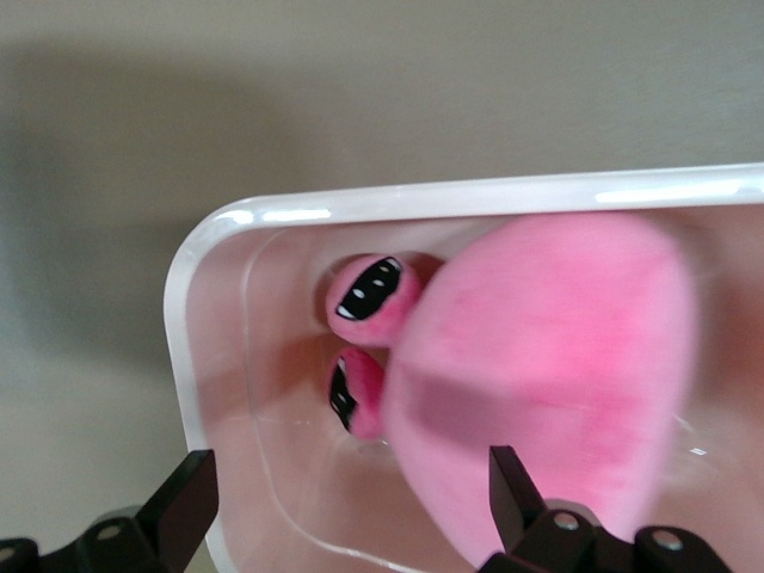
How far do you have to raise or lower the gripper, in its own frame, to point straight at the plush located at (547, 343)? 3.1 cm up
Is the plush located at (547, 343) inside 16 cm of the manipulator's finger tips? Yes
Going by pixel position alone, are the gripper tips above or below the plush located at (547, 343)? Below
